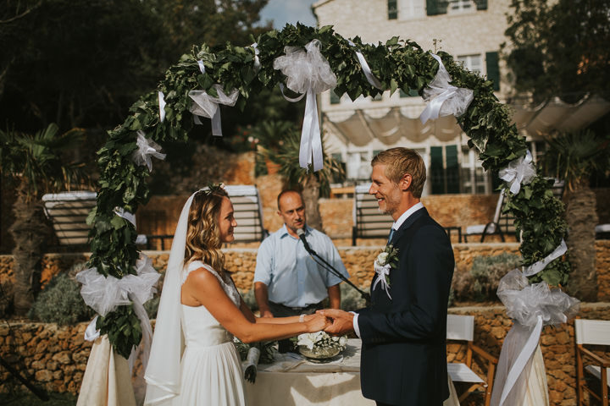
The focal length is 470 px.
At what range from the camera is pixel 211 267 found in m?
3.00

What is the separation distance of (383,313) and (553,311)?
1780mm

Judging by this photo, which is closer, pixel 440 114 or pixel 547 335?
pixel 440 114

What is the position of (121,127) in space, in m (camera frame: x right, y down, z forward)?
(-1.38, -0.57, 3.51)

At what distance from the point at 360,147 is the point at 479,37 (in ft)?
19.4

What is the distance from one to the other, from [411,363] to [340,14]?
17461mm

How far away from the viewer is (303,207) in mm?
4953

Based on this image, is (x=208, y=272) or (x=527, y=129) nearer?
(x=208, y=272)

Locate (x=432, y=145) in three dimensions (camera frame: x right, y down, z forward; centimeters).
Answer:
(463, -211, 1697)

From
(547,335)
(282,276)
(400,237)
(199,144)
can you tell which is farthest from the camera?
(199,144)

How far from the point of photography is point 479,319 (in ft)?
20.1

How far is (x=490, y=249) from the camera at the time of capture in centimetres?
818

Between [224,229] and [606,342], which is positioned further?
[606,342]

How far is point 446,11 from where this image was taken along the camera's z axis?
681 inches

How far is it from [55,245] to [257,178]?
5977mm

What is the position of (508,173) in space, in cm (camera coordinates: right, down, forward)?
(160, -23, 368)

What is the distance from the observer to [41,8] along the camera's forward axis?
12.8m

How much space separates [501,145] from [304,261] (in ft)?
7.32

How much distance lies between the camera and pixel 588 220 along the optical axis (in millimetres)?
7219

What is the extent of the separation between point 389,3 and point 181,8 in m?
8.22

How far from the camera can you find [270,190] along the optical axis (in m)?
13.6

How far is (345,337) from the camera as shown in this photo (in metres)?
3.76

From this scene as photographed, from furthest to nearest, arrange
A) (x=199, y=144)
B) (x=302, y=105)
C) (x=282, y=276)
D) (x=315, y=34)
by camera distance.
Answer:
(x=302, y=105), (x=199, y=144), (x=282, y=276), (x=315, y=34)
